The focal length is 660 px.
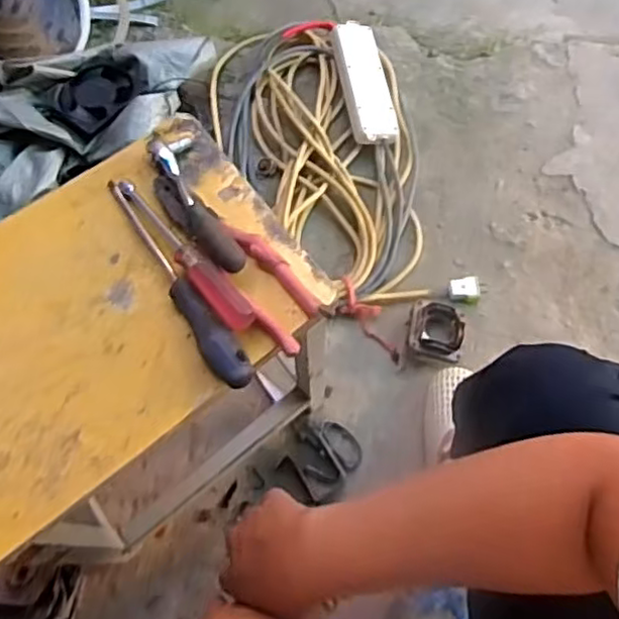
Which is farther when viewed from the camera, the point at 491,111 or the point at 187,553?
the point at 491,111

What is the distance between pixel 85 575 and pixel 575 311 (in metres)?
0.747

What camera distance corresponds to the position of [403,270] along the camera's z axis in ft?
3.400

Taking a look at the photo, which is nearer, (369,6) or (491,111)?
(491,111)

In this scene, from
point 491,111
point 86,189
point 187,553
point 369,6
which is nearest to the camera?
point 86,189

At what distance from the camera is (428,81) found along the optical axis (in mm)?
1132

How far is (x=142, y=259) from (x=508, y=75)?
0.843 m

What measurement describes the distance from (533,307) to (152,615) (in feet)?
2.135

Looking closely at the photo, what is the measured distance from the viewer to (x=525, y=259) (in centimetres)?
103.2

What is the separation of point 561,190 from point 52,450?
34.13 inches

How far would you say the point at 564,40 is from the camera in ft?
3.859

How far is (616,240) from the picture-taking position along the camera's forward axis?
1.039 meters

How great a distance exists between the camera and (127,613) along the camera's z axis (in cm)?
90.0

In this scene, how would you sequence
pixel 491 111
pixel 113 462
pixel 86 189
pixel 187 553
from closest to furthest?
1. pixel 113 462
2. pixel 86 189
3. pixel 187 553
4. pixel 491 111

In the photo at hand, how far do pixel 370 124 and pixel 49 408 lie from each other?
71.3 cm

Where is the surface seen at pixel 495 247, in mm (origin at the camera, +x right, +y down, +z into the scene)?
(297, -105, 1037)

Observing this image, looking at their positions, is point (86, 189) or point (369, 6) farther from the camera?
point (369, 6)

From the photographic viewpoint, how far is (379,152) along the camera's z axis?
3.523 ft

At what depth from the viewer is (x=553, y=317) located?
1.001 metres

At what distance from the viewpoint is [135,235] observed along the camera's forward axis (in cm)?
56.9

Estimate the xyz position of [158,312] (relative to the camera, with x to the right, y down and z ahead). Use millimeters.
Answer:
(-120, -4, 551)

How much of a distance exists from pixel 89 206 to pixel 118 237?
4.2cm

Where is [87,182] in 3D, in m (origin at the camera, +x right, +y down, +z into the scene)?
(-0.194, -0.116, 0.583)
